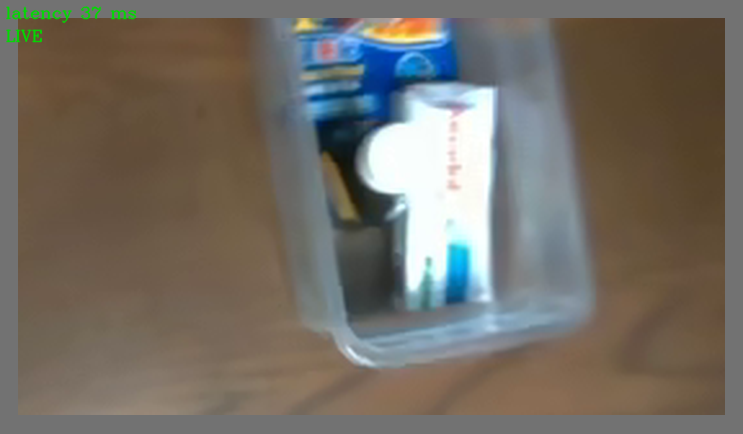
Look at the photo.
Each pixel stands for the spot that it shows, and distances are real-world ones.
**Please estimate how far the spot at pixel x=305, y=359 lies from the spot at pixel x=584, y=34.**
around 10.7in

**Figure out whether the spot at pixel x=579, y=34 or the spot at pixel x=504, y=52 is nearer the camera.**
the spot at pixel x=504, y=52

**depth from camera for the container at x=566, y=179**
around 17.4in

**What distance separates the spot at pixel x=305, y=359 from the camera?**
around 18.9in

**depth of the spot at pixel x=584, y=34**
around 22.3in

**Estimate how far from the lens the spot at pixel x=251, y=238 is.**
around 18.9in

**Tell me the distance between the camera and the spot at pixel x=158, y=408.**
around 17.7in

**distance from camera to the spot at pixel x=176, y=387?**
around 17.9in

